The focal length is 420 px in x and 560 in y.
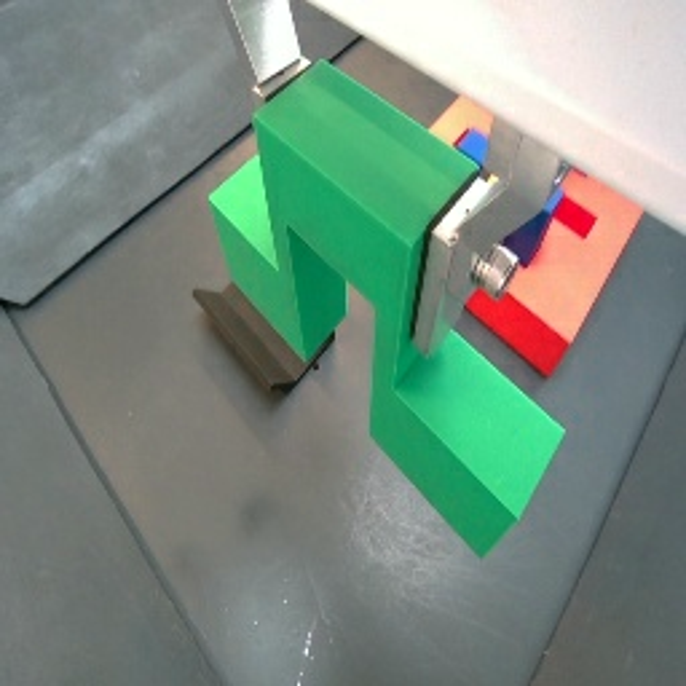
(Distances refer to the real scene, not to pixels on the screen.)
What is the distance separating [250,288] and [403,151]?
0.12m

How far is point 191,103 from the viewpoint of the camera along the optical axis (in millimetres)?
542

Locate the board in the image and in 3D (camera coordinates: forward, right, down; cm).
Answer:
(523,322), at (40.9, 18.5, -1.5)

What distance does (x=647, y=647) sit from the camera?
0.31 metres

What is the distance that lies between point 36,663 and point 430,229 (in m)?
0.35

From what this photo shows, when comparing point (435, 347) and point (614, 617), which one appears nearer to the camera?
point (435, 347)

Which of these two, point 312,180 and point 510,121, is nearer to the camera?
point 510,121

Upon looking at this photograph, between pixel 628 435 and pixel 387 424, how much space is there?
354 millimetres

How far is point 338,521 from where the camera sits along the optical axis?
1.213 feet

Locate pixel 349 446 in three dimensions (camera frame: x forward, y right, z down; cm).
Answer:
(39.8, 1.4, 7.4)

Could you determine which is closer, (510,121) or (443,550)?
(510,121)

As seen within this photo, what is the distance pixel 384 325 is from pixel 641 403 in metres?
0.41

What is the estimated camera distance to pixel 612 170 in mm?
63

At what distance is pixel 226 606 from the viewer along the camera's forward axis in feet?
1.12

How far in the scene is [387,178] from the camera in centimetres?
11.3

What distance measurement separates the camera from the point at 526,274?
0.41 metres

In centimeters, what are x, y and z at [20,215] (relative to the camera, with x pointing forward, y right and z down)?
(45.4, -34.6, -10.5)

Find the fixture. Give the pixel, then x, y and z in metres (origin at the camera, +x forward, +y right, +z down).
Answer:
(255,336), at (0.437, -0.083, -0.005)

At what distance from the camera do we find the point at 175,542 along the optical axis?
0.36 metres
